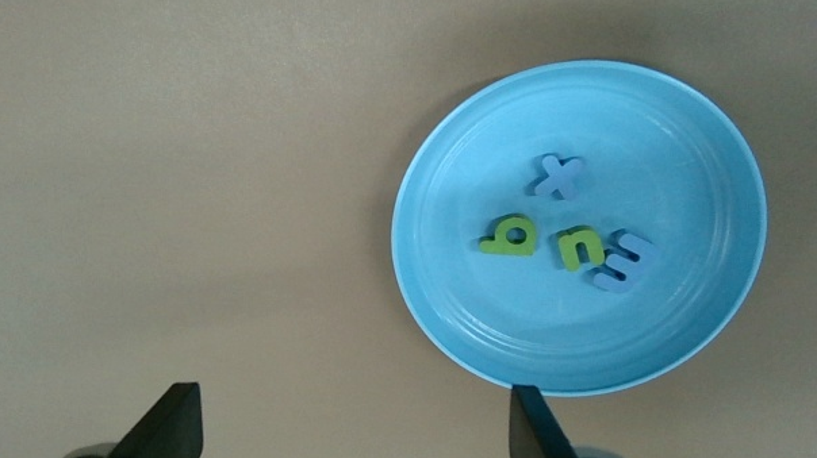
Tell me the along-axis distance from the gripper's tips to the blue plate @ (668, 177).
About 13.7cm.
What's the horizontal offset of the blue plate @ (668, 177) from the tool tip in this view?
Right 16.8cm.
